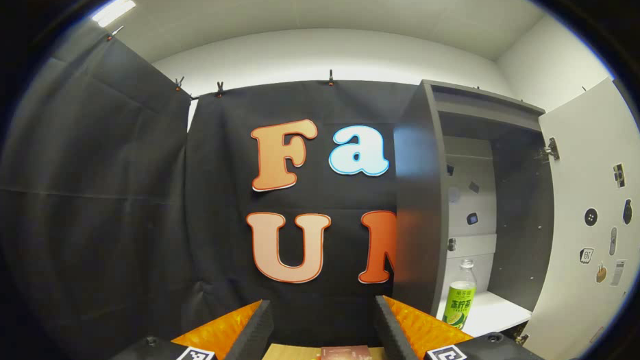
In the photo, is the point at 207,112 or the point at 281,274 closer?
the point at 281,274

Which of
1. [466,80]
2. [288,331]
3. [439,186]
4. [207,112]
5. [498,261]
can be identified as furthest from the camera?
[466,80]

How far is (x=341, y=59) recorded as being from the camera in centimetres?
137.1

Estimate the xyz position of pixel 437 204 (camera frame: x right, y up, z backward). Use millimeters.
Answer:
(207, -45, -345)

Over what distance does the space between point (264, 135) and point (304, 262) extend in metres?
0.62

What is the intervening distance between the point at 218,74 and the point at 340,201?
1543mm

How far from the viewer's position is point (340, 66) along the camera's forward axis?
136.0 cm

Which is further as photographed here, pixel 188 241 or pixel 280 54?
pixel 280 54

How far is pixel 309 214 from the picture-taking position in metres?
0.80

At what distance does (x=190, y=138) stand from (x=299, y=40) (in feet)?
4.28

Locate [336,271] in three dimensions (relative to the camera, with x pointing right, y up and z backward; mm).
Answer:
(60, -380, -742)

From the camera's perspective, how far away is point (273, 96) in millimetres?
982

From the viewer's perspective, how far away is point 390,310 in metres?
0.11

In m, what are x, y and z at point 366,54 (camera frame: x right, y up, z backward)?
(0.335, 1.079, -1.369)

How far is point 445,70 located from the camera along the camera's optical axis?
1.32 meters

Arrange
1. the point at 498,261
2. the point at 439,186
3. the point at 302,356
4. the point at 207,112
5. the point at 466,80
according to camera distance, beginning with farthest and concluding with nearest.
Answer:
1. the point at 466,80
2. the point at 207,112
3. the point at 302,356
4. the point at 498,261
5. the point at 439,186

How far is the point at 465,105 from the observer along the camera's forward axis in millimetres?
391

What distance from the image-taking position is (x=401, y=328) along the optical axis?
89 mm

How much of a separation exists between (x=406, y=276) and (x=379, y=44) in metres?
1.77

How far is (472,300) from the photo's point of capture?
31.8cm

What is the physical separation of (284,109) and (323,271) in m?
0.80

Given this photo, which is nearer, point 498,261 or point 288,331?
point 498,261

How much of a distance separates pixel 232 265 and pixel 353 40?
1.89 metres
